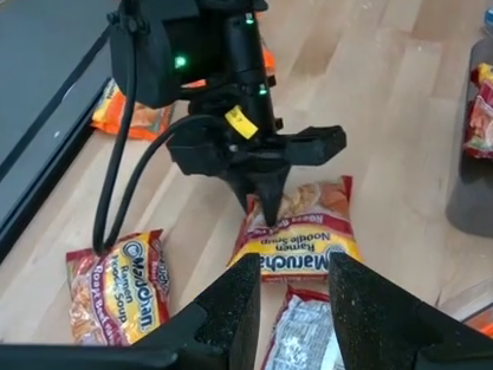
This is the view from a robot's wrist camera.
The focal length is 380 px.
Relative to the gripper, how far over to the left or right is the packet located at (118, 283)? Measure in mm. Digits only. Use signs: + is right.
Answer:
-147
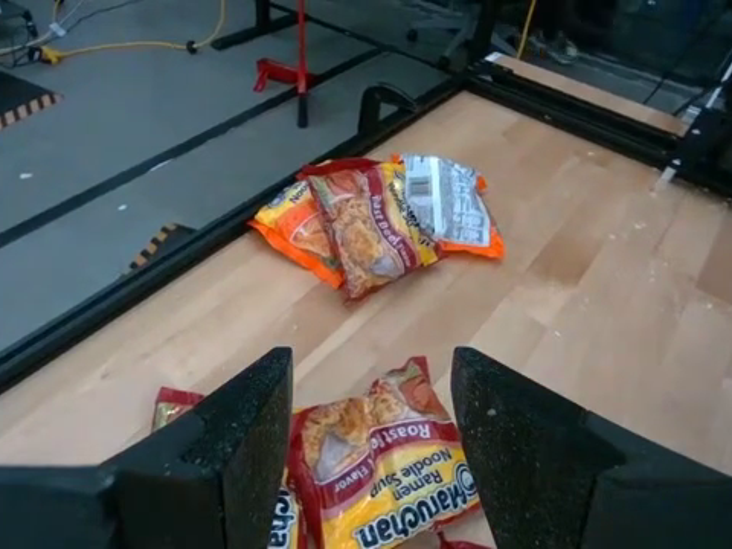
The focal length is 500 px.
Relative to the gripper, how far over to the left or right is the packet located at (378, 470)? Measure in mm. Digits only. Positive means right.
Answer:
+23
